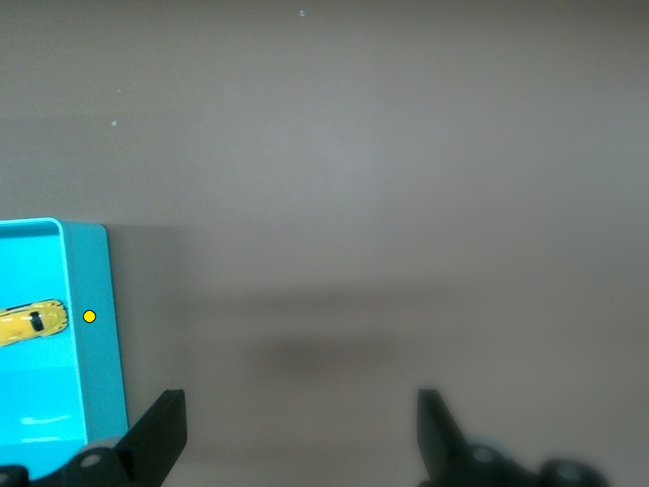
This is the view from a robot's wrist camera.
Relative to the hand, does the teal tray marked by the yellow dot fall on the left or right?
left
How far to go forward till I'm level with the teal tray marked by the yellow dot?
11.7 in
